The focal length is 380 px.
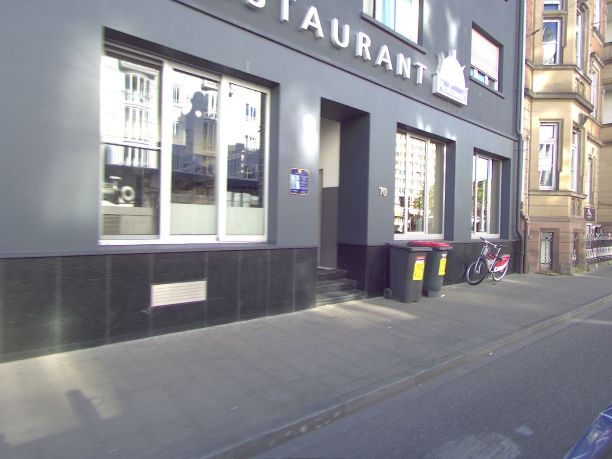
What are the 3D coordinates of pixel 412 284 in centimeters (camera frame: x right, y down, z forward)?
(192, 94, 683)

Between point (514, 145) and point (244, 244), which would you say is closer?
point (244, 244)

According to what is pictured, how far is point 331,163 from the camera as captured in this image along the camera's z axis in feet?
26.2

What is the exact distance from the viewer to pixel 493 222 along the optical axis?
11.7m

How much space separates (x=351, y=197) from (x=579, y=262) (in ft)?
34.0

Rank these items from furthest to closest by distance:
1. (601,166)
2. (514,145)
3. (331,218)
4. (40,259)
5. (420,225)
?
(601,166) → (514,145) → (420,225) → (331,218) → (40,259)

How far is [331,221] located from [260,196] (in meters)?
2.34

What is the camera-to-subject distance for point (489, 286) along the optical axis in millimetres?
8778

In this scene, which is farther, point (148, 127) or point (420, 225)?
point (420, 225)

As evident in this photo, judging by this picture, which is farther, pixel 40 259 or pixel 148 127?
pixel 148 127

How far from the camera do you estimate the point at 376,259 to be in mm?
7151

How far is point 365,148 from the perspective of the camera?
7.09 metres

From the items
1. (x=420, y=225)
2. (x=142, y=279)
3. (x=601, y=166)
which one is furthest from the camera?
(x=601, y=166)

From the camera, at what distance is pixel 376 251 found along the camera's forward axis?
717 centimetres

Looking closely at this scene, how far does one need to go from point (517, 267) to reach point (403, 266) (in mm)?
6529

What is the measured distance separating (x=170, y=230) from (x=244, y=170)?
2.10 m

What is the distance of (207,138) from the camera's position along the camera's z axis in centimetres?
738

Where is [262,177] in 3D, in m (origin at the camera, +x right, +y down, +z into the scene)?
(-0.68, -0.78, 5.86)

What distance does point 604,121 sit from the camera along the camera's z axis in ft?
69.6

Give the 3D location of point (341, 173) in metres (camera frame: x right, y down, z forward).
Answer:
(0.72, -1.08, 7.64)

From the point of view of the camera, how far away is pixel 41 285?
3750mm

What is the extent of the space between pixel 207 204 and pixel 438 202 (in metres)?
6.37

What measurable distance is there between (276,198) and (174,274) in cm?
188
